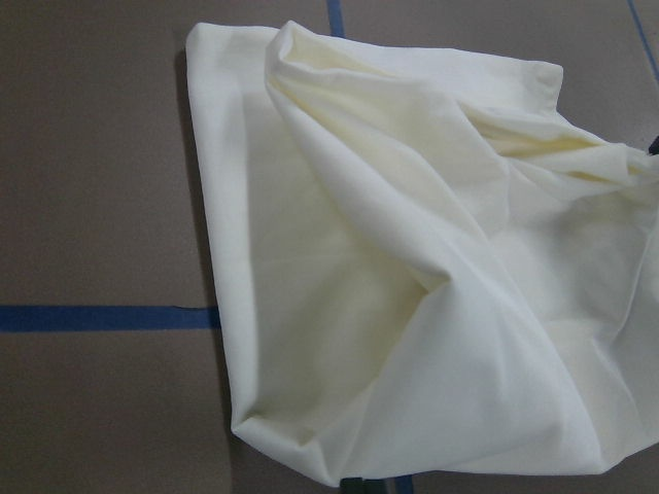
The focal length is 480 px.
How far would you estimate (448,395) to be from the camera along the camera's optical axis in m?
0.17

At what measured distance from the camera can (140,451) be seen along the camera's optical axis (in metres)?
0.18

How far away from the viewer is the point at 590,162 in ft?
0.92

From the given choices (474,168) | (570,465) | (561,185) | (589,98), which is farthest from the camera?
(589,98)

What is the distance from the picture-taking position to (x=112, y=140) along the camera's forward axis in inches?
8.44

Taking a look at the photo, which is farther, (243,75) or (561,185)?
(561,185)

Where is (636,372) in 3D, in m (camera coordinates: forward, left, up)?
(0.317, -0.204, -0.081)

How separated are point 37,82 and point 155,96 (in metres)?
0.05

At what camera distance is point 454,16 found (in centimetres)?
37.4

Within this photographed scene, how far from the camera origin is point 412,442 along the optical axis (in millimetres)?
171

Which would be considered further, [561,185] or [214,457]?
[561,185]

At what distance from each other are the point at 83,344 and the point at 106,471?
4.7 centimetres

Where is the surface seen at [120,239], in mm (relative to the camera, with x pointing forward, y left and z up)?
(201, 88, 4)

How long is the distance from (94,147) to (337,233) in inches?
4.60

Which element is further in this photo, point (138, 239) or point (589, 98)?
point (589, 98)

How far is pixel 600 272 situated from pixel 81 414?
309 mm

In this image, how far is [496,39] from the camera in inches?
15.40

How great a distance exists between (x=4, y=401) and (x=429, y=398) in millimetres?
148

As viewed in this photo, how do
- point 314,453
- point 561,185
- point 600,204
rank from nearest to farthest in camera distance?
1. point 314,453
2. point 561,185
3. point 600,204

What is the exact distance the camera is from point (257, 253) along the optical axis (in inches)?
8.75

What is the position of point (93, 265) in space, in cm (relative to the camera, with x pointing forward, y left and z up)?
(19.3, 9.5, -0.6)

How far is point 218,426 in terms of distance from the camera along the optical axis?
19.4 centimetres

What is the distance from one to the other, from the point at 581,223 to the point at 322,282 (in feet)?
0.65
